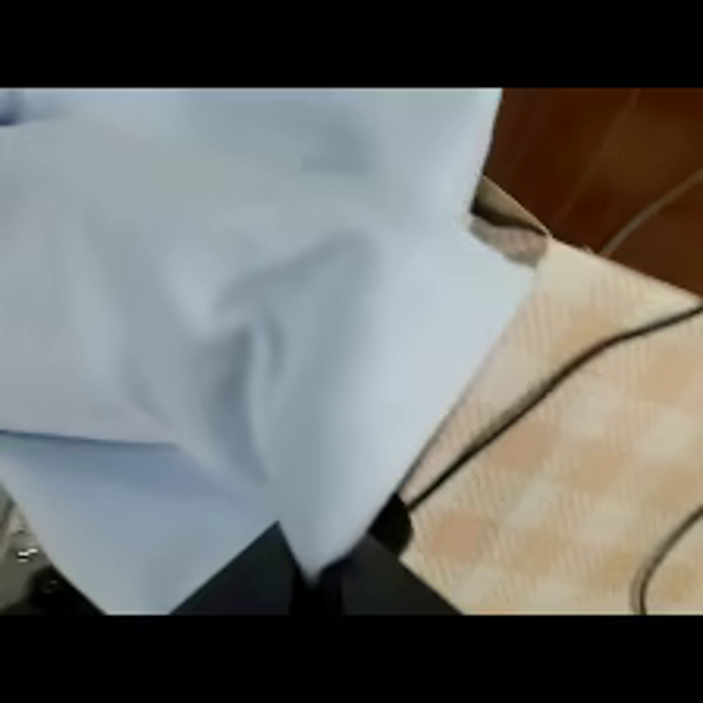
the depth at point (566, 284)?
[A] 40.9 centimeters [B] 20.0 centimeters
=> A
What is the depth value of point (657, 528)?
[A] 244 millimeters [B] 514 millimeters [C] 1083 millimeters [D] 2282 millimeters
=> B
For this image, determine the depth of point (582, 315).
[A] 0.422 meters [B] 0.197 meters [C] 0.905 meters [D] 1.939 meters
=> A
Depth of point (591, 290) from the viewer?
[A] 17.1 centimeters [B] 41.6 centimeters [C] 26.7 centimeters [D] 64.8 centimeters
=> B
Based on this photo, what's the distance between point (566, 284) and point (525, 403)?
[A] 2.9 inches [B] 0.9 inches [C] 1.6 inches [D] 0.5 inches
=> A
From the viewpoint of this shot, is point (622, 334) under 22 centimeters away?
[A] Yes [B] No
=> B
